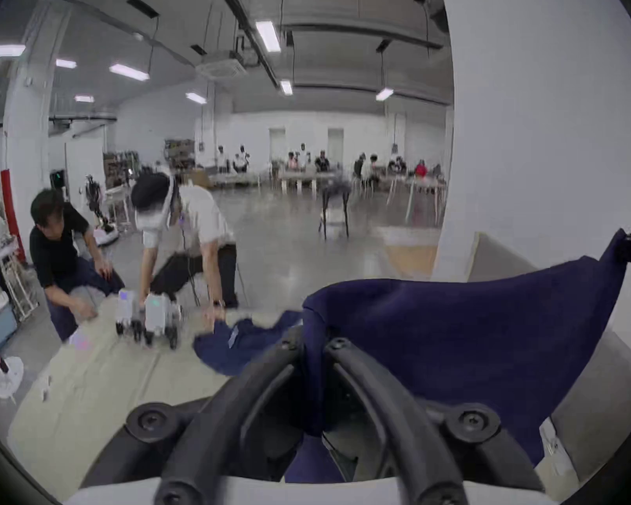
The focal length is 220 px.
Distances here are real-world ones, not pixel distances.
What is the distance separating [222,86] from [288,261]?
7223 mm

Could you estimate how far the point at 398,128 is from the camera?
22.435ft

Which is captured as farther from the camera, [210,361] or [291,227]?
[291,227]

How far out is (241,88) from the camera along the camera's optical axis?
5.914 meters

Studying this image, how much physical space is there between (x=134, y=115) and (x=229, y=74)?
5.529m

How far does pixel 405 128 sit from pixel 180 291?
8.423 m

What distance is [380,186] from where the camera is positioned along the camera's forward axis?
658.7cm

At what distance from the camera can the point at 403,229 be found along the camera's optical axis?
3566 mm

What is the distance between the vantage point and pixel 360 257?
2661mm

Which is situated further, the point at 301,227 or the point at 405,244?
the point at 301,227

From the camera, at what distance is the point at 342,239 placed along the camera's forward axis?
10.222 feet

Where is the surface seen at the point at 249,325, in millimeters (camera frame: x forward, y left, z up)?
(832, 260, -291)

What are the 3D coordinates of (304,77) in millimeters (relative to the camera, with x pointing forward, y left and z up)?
(6197, 367, 6103)

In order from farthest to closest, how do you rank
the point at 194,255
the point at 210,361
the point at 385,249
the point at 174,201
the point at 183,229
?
the point at 385,249 > the point at 194,255 > the point at 183,229 > the point at 174,201 > the point at 210,361

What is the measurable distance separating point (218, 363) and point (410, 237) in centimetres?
320.0

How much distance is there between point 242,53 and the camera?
11.762ft

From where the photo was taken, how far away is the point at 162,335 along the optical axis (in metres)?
0.729

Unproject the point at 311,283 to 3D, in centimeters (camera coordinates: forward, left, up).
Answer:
(219.2, 3.6, -30.9)

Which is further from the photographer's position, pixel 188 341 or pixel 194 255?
pixel 194 255

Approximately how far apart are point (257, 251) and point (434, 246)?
7.976 feet

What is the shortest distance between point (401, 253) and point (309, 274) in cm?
122.2

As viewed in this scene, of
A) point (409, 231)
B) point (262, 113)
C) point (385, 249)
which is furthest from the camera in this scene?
point (262, 113)

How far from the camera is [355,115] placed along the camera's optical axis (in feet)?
21.626
